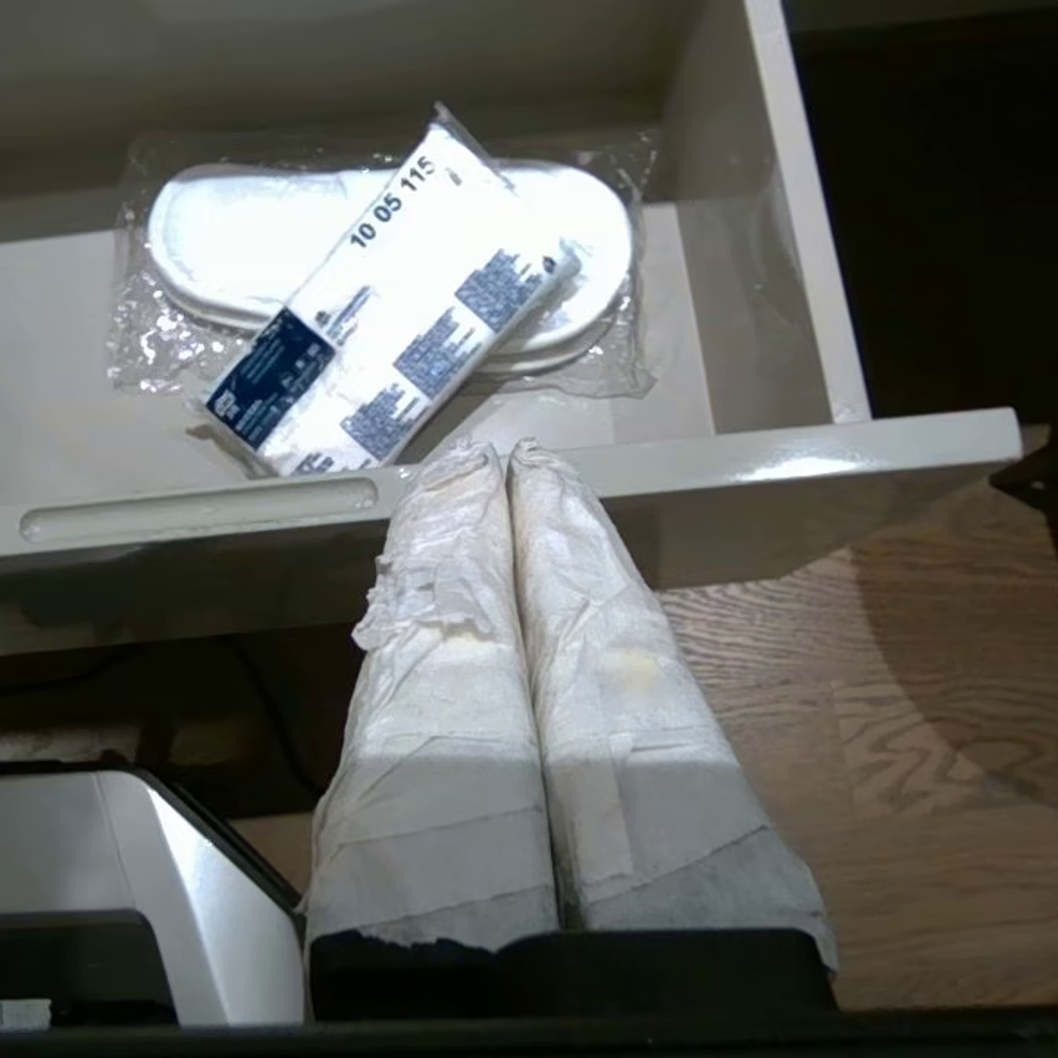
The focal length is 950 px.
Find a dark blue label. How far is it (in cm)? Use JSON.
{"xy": [290, 354], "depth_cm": 47.1}
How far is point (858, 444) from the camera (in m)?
0.301
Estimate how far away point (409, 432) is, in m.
0.473
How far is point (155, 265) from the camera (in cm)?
52.1
